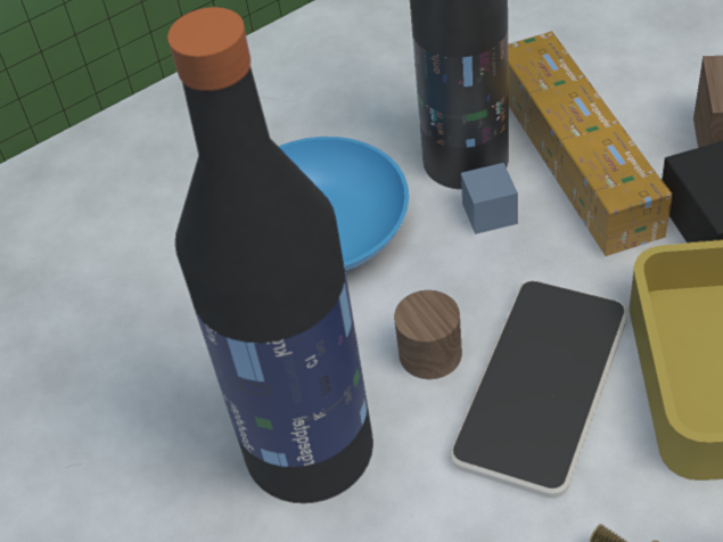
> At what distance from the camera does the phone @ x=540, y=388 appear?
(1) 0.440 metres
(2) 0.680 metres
(2)
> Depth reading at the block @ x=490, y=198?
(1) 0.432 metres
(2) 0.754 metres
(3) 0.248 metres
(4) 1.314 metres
(2)
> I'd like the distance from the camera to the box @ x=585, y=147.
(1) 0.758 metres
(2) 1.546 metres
(1)
